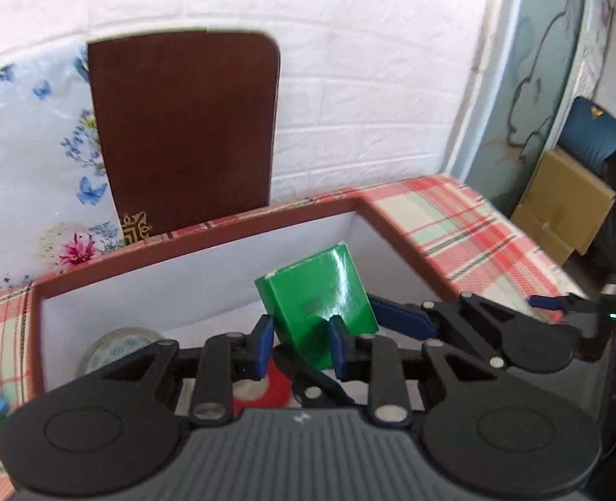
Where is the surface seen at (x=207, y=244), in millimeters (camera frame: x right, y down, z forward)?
(-73, -5, 218)

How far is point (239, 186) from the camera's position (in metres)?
0.38

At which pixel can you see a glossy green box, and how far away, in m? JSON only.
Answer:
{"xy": [322, 303], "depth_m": 0.153}

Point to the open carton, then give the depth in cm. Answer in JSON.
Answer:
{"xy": [192, 250], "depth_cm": 21.3}

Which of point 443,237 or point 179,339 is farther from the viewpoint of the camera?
point 443,237

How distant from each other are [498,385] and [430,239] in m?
0.38

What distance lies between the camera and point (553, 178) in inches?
36.46

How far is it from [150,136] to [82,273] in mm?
172

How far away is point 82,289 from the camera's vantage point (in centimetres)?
17.3

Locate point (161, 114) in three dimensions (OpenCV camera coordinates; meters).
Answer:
(-0.149, -0.140, 0.268)

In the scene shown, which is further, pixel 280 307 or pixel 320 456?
pixel 280 307

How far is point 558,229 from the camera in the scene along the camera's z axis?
94.9cm

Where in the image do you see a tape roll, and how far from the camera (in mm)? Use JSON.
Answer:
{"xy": [118, 347], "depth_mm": 202}

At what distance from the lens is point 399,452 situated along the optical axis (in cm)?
4.8

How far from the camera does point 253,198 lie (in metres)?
0.41

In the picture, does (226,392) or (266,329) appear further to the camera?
(266,329)

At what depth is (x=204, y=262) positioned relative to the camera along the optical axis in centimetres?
22.6

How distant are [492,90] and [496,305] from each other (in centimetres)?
63.8

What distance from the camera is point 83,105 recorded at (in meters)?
0.21

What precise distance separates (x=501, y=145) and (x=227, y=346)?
3.251ft
